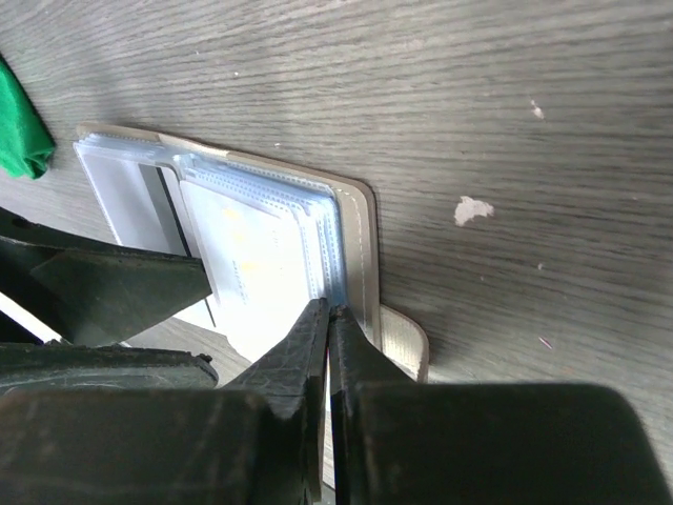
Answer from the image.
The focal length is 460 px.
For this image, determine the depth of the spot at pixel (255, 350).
~200 mm
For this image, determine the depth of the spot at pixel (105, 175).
~196 mm
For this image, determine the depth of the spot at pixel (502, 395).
~34 mm
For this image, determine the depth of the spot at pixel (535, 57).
~79 mm
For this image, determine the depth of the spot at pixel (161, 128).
~179 mm
